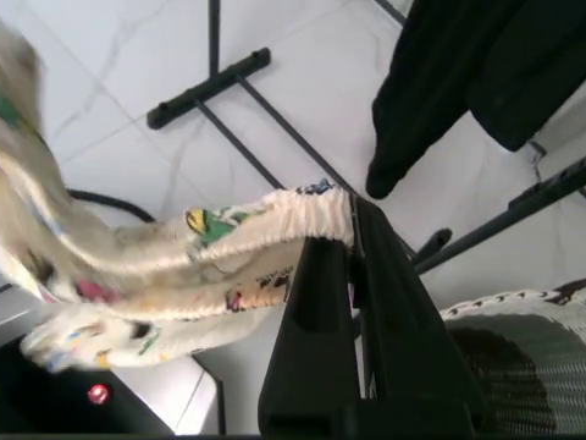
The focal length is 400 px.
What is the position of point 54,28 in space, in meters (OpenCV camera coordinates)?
(-0.634, -0.509, 1.074)

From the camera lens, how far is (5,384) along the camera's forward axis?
0.571 m

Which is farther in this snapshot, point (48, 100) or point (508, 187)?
point (508, 187)

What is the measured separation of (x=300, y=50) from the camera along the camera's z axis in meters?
1.212

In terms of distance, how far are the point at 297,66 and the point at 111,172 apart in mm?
607

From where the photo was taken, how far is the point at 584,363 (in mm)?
706

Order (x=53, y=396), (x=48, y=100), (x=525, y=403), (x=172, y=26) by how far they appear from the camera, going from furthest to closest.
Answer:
(x=172, y=26), (x=48, y=100), (x=525, y=403), (x=53, y=396)

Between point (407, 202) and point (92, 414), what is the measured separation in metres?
0.861

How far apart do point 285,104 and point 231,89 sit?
15.4cm

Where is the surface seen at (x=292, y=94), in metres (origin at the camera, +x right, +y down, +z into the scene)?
(0.000, -0.362, 1.148)

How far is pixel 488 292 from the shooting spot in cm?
105.2

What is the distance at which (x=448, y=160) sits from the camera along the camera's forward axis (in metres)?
1.169

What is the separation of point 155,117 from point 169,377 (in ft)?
2.134

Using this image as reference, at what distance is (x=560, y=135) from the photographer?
45.03 inches

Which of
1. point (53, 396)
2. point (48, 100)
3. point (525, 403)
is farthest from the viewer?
point (48, 100)

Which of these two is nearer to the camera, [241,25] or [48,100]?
[48,100]

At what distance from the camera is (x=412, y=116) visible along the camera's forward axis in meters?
0.526

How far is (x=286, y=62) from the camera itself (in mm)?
1185

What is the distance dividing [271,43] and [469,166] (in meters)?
0.708

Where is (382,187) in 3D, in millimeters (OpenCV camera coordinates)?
(165, -59, 721)

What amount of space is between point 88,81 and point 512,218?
1.035 metres

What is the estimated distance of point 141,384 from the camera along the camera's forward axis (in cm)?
59.7
